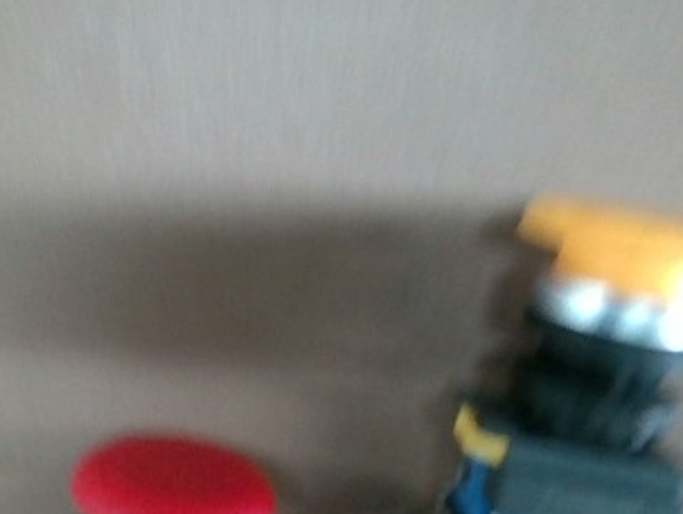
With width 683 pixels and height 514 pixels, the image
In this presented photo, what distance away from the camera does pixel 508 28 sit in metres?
0.173

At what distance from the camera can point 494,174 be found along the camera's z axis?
0.175 m

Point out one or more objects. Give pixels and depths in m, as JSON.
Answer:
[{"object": "orange-capped button", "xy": [614, 368], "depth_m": 0.156}]

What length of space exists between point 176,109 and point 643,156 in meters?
0.090

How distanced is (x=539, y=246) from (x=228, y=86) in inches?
2.67

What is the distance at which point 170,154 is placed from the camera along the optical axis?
171 millimetres

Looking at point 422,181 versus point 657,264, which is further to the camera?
point 422,181

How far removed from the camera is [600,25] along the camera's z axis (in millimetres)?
174

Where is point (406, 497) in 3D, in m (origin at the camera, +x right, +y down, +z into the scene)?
(0.013, 0.050, 0.182)

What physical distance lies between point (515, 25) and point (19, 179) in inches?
3.93

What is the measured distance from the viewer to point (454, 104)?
6.83 inches

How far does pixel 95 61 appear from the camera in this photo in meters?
0.168

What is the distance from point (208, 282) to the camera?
17.4 cm

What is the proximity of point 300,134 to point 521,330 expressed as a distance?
58 mm

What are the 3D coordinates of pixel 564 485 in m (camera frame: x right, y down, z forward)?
(0.038, 0.040, 0.155)

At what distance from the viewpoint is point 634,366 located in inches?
6.13

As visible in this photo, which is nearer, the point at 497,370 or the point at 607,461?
the point at 607,461

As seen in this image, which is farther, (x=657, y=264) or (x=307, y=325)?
(x=307, y=325)
